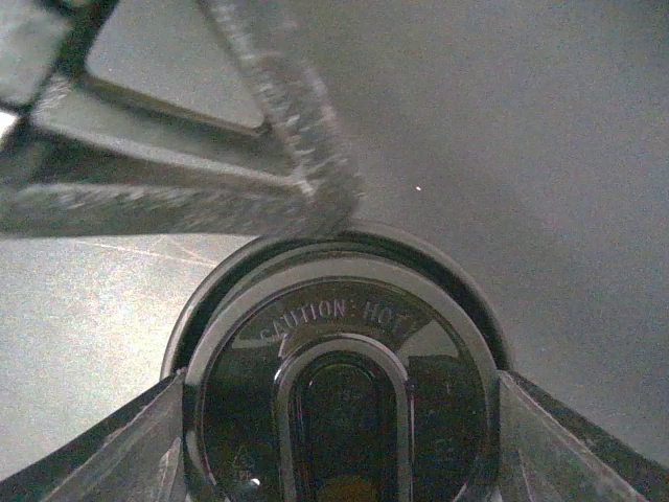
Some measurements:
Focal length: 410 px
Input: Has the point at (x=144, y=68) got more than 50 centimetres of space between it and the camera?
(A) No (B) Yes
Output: (A) No
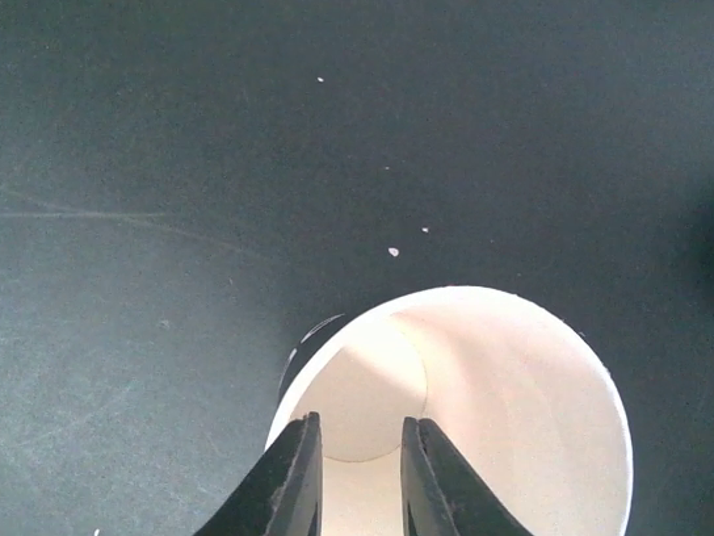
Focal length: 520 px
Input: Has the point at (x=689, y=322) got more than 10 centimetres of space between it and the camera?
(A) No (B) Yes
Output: (B) Yes
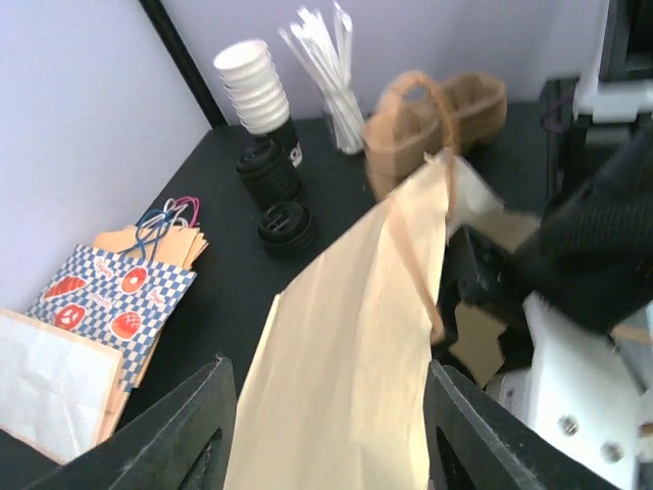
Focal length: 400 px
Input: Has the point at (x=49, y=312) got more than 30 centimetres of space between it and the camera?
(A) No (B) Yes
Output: (B) Yes
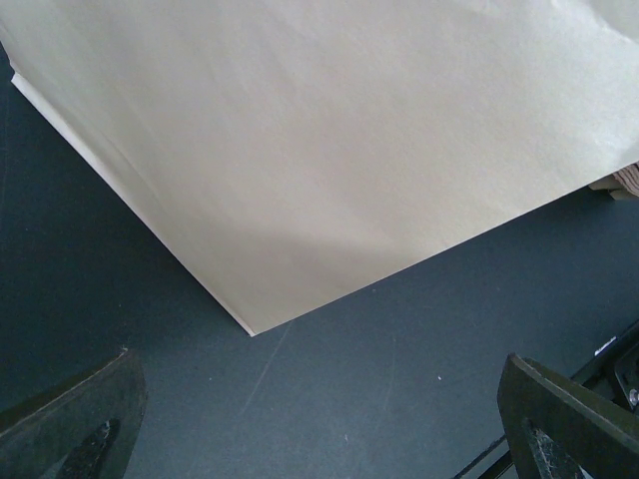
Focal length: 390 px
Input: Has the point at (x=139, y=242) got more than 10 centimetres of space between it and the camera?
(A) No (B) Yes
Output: (B) Yes
